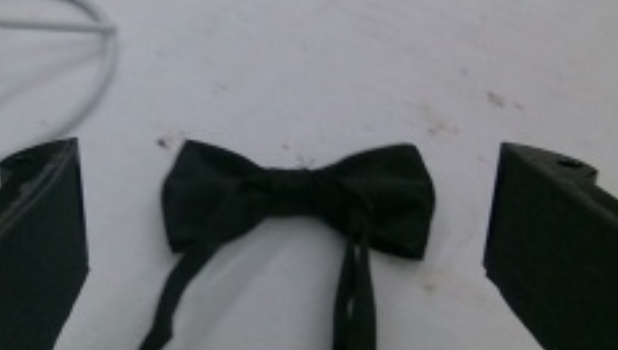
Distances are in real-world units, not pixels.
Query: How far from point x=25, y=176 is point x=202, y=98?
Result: Roughly 18.2 cm.
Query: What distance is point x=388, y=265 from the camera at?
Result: Roughly 21.4 cm.
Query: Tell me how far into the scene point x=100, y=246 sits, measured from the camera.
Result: Roughly 21.2 cm.
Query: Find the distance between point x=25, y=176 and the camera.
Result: Roughly 8.3 cm.
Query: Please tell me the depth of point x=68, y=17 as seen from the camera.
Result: Roughly 29.4 cm.
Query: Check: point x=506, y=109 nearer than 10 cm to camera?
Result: Nope.
